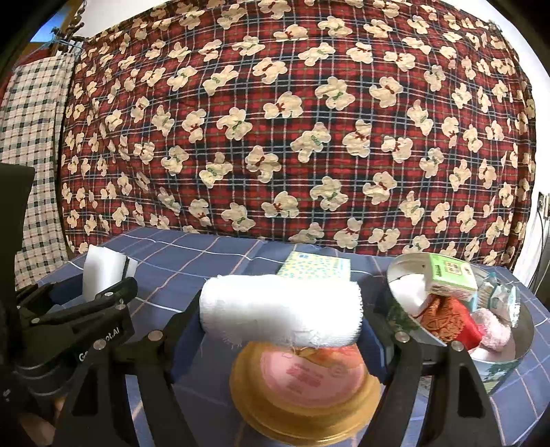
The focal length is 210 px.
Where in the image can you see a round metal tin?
(491, 371)

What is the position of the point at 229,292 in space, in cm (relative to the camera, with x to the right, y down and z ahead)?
(-2.3, 2.6, 9.5)

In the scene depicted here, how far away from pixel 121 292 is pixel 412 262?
1.308 feet

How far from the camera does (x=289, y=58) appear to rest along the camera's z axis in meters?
0.32

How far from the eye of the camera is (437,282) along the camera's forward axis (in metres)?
0.17

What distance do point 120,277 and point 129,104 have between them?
54.2cm

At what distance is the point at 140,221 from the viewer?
1.775 feet

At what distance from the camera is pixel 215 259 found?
0.38m

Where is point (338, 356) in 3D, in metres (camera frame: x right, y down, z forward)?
(0.045, 0.090, 0.136)

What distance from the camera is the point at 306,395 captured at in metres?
0.10

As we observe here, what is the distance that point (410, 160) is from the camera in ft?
1.19

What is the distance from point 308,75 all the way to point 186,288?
44.1 centimetres

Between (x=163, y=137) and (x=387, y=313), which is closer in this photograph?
(x=387, y=313)

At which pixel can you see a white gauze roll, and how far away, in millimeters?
(280, 315), 88 millimeters

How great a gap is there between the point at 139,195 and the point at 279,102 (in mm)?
450

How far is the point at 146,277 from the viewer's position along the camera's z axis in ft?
0.98

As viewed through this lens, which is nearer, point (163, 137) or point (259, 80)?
point (259, 80)

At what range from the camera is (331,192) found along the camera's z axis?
412 millimetres

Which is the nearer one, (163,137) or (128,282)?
(128,282)
